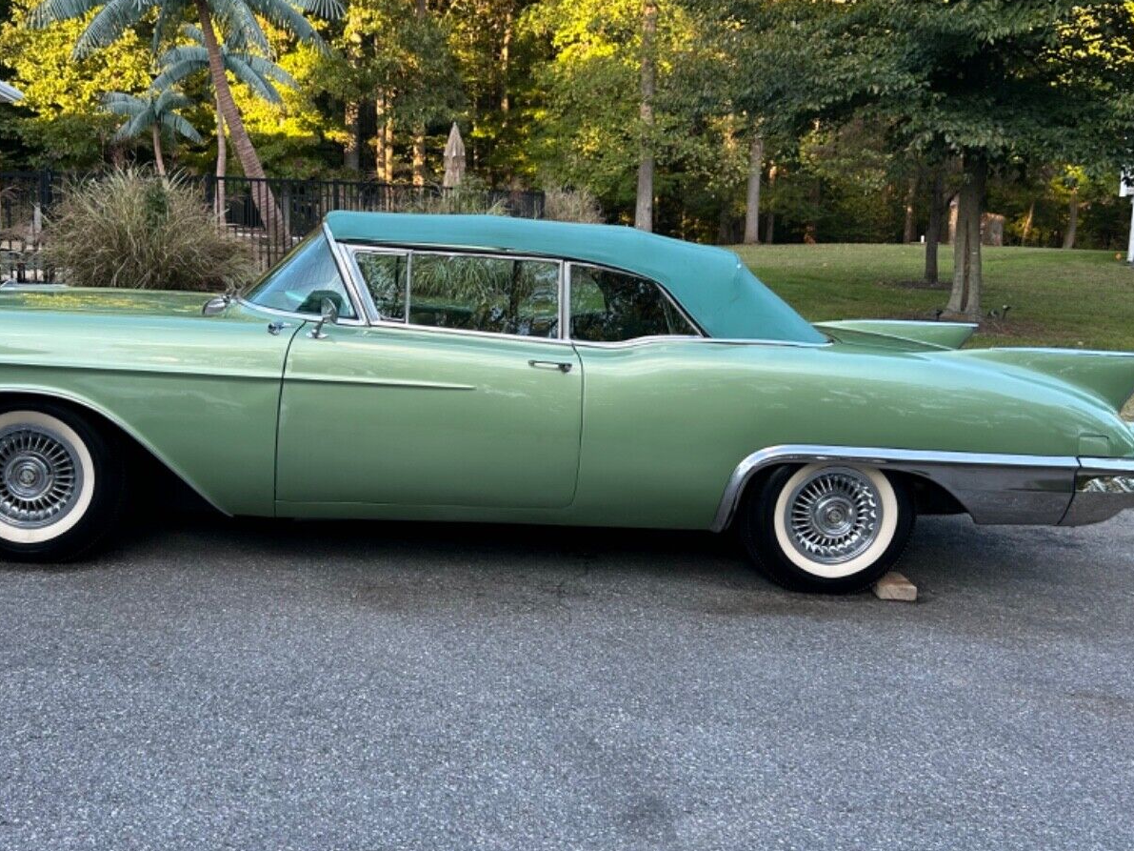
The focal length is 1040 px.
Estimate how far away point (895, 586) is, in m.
4.250
